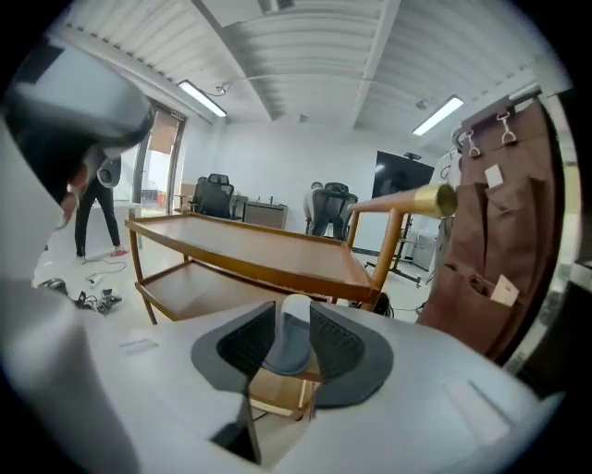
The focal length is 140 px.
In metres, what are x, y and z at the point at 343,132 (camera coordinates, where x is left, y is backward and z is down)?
(-1.059, -2.500, -2.185)

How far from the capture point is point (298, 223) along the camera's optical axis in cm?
294.6

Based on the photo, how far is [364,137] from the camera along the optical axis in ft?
7.99

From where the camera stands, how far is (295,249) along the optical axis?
0.32 m

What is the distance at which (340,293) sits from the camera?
158mm

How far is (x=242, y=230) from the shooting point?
423 mm

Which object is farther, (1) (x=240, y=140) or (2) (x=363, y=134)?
(1) (x=240, y=140)

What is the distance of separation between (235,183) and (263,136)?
126.7 cm

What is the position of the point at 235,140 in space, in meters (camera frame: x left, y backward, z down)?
(1.420, -2.834, -2.281)

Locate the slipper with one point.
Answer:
(289, 338)

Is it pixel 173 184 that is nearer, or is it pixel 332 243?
pixel 332 243

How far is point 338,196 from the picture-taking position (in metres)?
1.48

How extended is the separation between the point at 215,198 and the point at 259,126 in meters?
2.11

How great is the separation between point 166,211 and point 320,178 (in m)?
3.56

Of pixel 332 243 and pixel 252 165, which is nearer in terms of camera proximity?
pixel 332 243

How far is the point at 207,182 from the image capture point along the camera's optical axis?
206.1 cm

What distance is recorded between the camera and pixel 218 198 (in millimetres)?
2058

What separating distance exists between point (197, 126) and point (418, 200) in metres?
4.18
